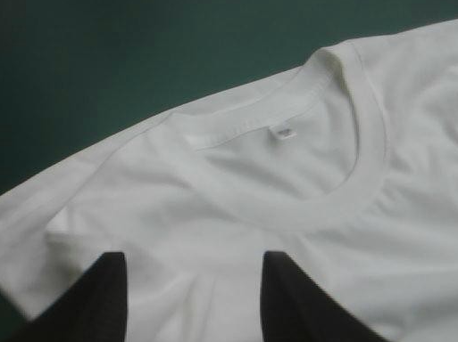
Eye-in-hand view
side offset the T-shirt seen at (338, 161): 11.0 cm to the right
depth of the T-shirt seen at (338, 161): 33.6 cm
